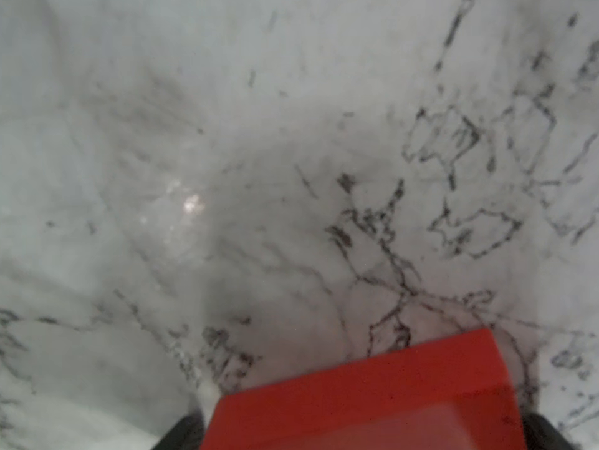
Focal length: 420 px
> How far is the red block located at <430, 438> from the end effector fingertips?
3cm
